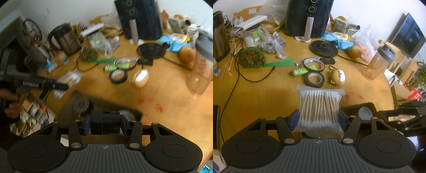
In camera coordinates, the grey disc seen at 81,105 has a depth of 30.9 cm.
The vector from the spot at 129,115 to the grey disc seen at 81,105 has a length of 16.0 cm.
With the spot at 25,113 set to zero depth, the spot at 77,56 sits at -67.4 cm.
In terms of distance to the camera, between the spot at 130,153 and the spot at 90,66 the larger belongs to the spot at 90,66.
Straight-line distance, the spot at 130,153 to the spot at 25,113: 195.0 cm.
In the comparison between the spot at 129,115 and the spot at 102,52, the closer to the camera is the spot at 129,115.
